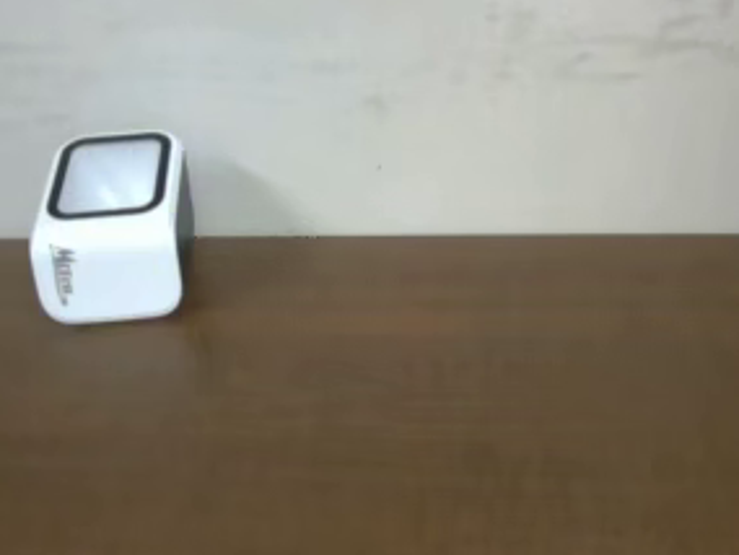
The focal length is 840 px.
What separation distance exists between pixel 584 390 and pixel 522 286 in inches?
5.00

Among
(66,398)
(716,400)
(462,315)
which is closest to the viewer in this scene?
(716,400)

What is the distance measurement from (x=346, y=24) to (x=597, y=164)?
19.9 centimetres

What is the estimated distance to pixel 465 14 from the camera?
56.1 cm

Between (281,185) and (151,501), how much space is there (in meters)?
0.308

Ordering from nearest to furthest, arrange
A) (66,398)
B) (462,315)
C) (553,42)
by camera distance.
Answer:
(66,398) → (462,315) → (553,42)

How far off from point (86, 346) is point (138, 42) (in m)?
0.223

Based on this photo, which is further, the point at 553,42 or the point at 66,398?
the point at 553,42

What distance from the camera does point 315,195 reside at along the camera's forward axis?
2.080ft

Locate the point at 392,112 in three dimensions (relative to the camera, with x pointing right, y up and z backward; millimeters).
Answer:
(17, 115, -598)

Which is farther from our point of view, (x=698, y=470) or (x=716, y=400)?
(x=716, y=400)

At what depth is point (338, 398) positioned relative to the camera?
44.7 centimetres

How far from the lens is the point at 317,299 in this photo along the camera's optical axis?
1.807 feet

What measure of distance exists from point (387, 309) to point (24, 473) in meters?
0.231

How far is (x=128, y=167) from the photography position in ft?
1.862

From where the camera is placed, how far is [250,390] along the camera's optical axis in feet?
1.504

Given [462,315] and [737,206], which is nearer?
[462,315]

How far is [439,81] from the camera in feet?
1.911

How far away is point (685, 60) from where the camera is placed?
1.814ft

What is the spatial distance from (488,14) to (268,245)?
229mm

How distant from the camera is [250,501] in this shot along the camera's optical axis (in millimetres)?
375

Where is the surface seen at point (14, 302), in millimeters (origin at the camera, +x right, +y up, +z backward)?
(-242, -17, -581)

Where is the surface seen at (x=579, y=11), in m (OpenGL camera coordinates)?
(0.136, 0.171, -0.549)
